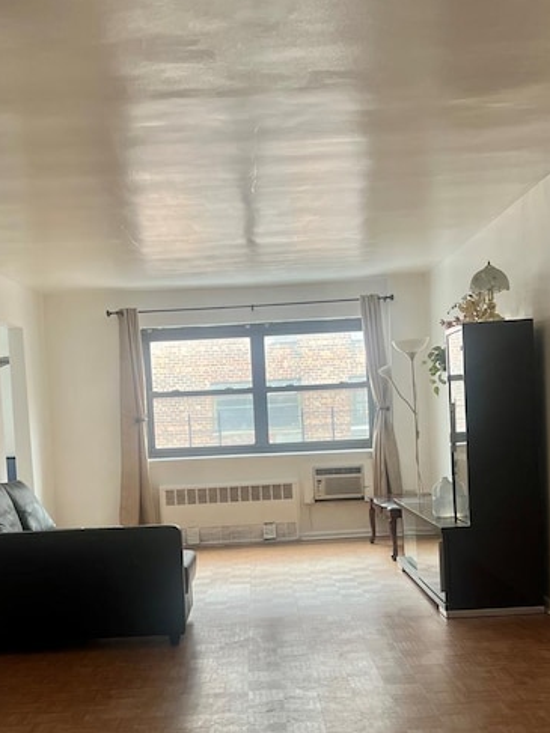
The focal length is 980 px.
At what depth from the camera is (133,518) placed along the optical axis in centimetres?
882

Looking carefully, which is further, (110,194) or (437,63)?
(110,194)

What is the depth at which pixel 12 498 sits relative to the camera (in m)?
6.34

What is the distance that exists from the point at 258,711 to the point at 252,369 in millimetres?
5612

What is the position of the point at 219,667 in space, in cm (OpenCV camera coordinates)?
(-27, 145, 463)

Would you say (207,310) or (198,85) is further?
(207,310)

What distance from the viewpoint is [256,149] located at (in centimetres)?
442

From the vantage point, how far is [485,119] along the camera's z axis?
14.0 ft

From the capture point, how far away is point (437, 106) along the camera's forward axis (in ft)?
13.2

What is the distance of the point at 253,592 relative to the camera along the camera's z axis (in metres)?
6.57

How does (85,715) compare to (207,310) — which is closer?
(85,715)

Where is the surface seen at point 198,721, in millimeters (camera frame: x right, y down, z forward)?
(-306, 1419, 3806)

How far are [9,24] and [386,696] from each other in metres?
2.90

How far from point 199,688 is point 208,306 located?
210 inches

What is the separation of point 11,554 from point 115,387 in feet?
13.8

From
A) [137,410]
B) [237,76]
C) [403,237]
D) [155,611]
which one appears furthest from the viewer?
[137,410]

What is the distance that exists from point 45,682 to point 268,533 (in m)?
4.64

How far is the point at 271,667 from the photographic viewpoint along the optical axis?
4600 millimetres

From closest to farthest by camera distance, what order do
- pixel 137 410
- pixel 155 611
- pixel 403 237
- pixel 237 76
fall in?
1. pixel 237 76
2. pixel 155 611
3. pixel 403 237
4. pixel 137 410

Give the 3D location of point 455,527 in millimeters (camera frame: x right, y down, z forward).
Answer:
(1016, 907, 5490)

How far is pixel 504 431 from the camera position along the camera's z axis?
18.0 feet

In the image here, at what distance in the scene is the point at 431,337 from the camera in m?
9.10

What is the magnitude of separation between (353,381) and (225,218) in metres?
3.73
